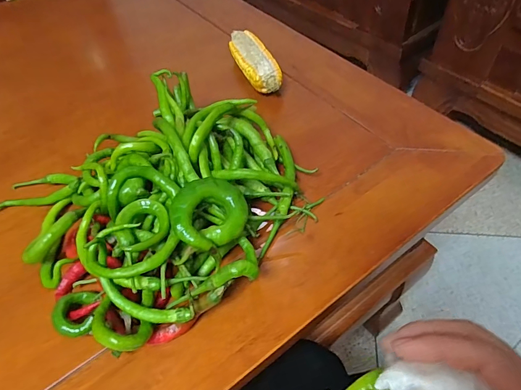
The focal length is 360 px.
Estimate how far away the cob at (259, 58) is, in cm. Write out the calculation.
Opposite edges: (233, 30), (277, 91)
Real size: about 10.4 cm
Size in the image = sqrt((277 - 233)^2 + (91 - 30)^2) = 75 px
Depth = focal length * real size / size in the image = 360 * 10.4 / 75 = 49.9 cm
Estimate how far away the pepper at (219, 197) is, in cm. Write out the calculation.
Opposite edges: (169, 213), (248, 213)
Real size: about 6.6 cm
Size in the image = 248 - 169 = 79 px
Depth = focal length * real size / size in the image = 360 * 6.6 / 79 = 30.1 cm
